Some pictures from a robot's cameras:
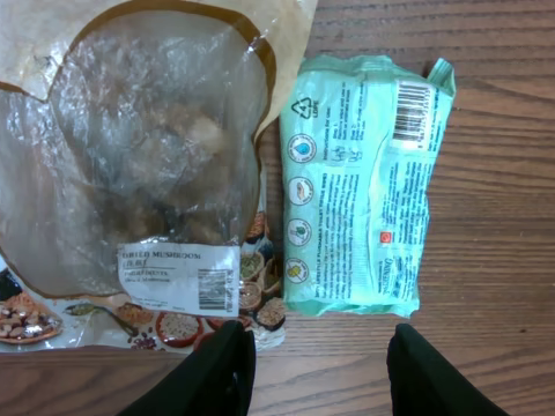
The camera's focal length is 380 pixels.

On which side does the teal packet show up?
Right.
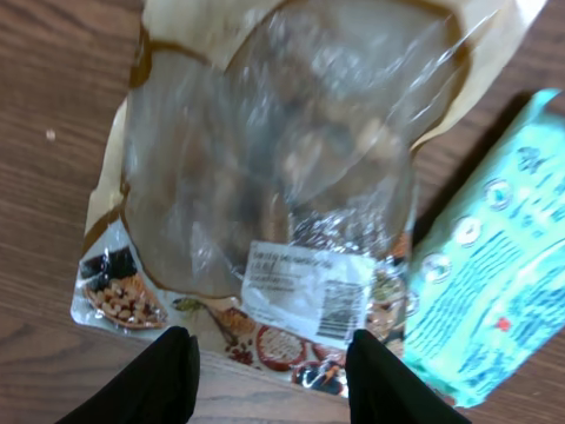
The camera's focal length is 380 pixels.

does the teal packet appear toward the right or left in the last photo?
Right.
